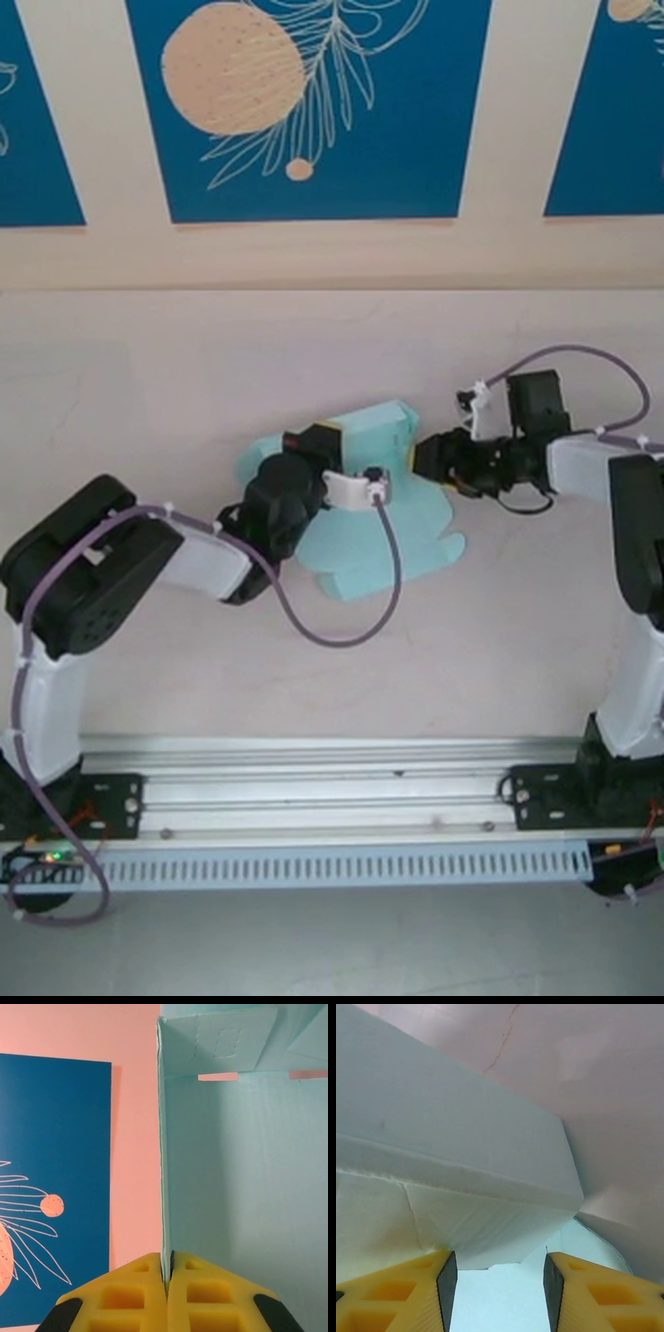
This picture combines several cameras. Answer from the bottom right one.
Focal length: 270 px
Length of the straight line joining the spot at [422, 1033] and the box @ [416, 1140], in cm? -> 21 cm
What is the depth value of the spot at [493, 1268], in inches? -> 6 in
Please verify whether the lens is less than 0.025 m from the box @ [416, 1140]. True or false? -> false
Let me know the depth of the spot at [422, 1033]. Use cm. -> 23 cm
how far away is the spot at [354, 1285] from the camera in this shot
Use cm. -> 7 cm
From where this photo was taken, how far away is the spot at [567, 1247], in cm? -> 12 cm
